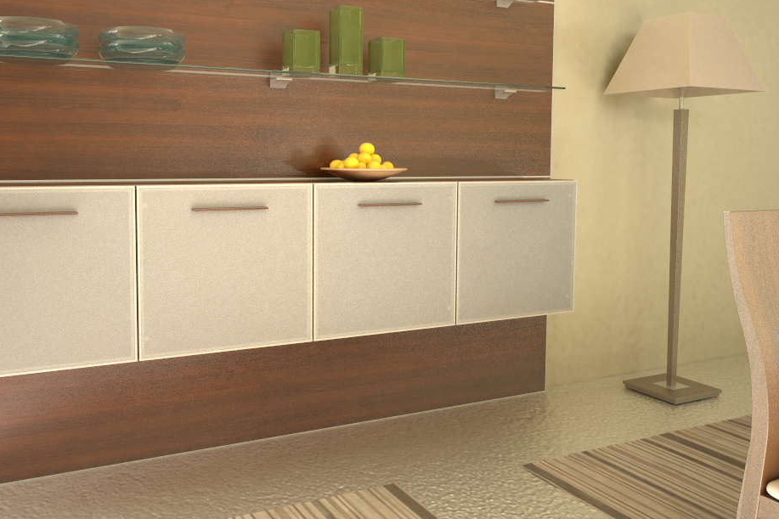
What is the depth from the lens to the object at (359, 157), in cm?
290.8
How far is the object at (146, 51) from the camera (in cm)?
255.0
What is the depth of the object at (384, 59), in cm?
298.6
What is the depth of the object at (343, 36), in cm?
287.8
